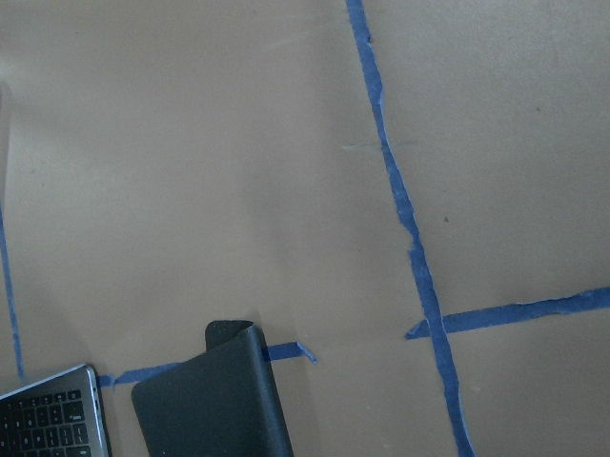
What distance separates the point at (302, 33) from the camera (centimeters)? 29.8 centimeters
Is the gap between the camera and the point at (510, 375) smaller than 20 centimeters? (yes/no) no
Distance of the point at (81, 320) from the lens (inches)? 15.2 inches
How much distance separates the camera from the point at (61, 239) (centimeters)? 40.2 centimeters
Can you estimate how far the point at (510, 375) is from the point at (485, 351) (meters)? 0.017 meters
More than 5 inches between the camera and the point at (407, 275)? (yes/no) yes
